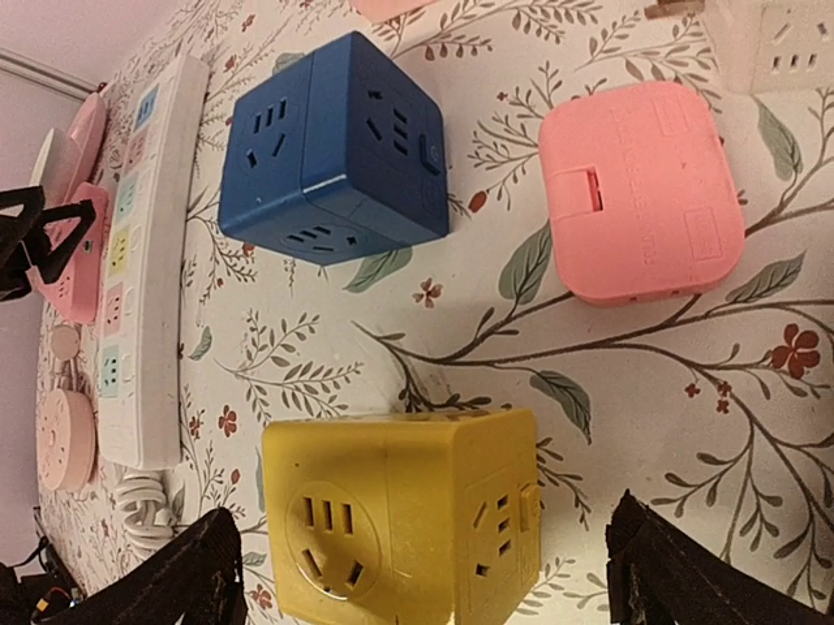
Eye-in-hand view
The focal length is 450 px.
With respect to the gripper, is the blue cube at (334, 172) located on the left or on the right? To center on the blue cube at (334, 172), the arm must translate left.
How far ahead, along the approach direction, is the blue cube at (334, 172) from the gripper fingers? The fingertips would draw even with the blue cube at (334, 172) after a forward move of 54 mm.
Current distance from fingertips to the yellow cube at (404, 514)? The yellow cube at (404, 514) lies roughly 12 mm from the fingertips.
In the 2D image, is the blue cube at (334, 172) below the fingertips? No.
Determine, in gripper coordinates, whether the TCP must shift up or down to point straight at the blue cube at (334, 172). In the gripper's own frame, the vertical direction toward the blue cube at (334, 172) is up.
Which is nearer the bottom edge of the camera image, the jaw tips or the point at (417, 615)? The point at (417, 615) is closer to the bottom edge than the jaw tips.
